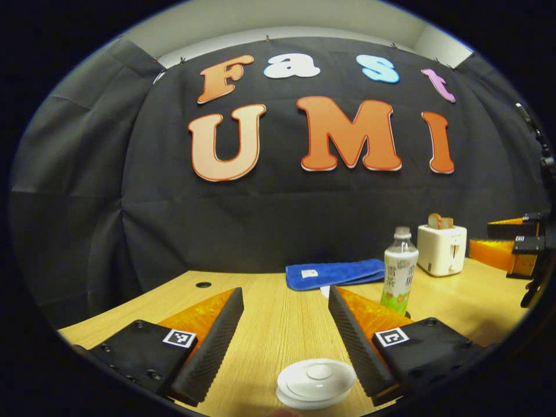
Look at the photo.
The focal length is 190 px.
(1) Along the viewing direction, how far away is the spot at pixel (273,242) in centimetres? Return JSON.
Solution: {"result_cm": 64.1}
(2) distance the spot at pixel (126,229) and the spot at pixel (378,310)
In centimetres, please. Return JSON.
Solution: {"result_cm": 84.9}
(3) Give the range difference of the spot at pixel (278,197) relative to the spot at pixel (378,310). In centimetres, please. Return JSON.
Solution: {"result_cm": 53.0}
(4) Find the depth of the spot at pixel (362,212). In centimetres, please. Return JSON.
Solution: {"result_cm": 57.7}
